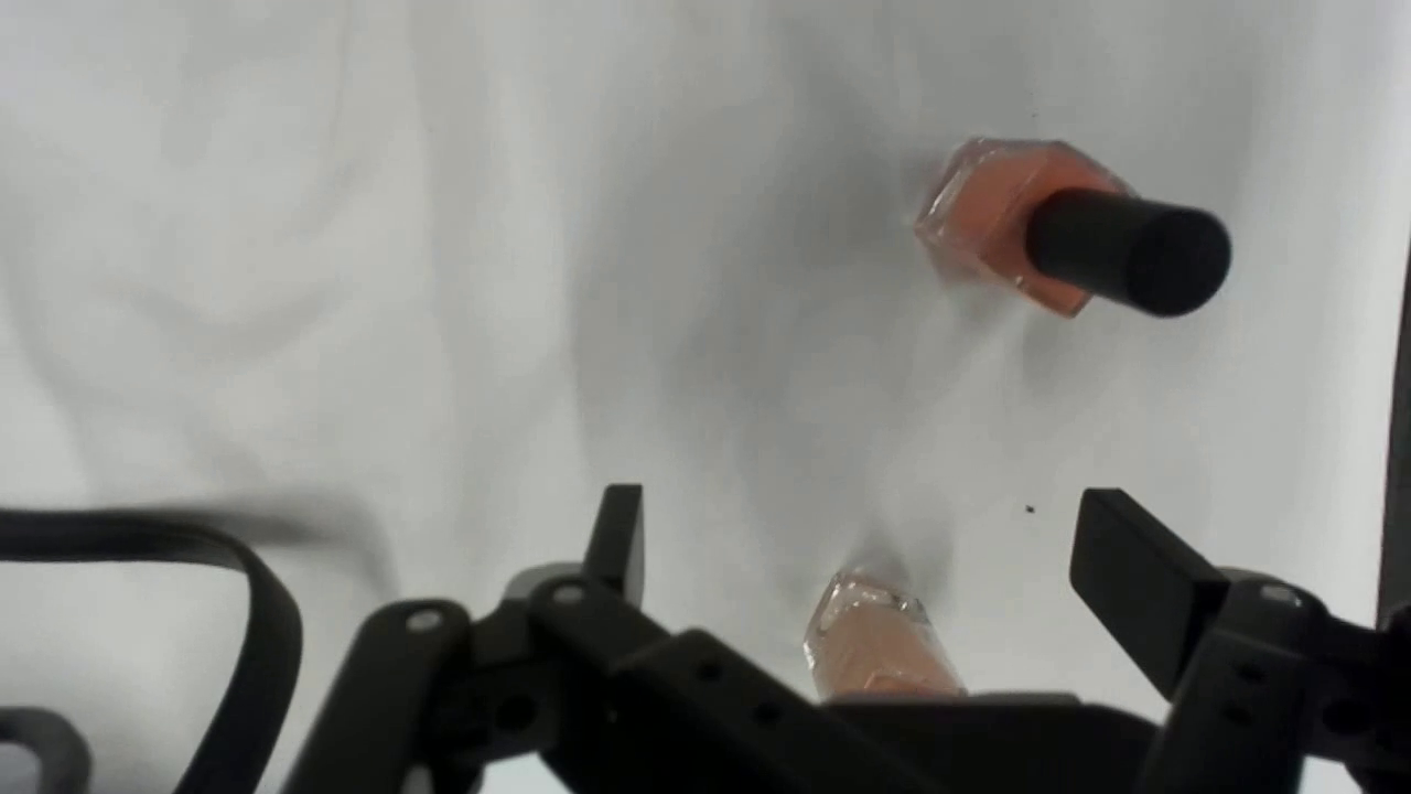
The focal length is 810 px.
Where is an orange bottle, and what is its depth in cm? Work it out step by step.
Location: (998, 208)
Edge pixels: (1048, 308), (1102, 167)
Size in pixels = √((1102 - 1048)² + (308 - 167)²) = 151 px
Real size ≈ 2.8 cm
Depth = focal length × real size / size in pixels = 810 × 2.8 / 151 = 15.0 cm
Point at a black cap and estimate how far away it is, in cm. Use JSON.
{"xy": [1131, 251], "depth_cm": 12.7}
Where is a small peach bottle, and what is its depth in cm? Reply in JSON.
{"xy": [880, 651], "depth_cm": 20.3}
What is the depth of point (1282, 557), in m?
0.24
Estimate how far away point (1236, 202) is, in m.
0.20
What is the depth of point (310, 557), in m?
0.22
